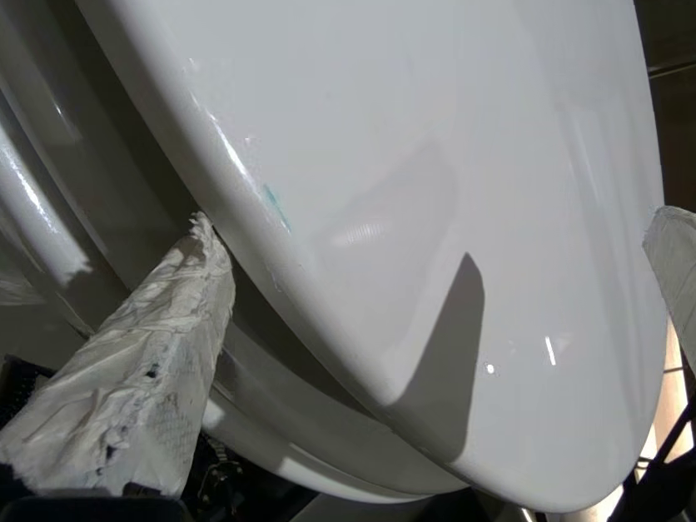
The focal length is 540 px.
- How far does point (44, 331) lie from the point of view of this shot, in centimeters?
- 53.6cm
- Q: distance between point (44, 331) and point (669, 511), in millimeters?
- 557mm
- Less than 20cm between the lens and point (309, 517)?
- no
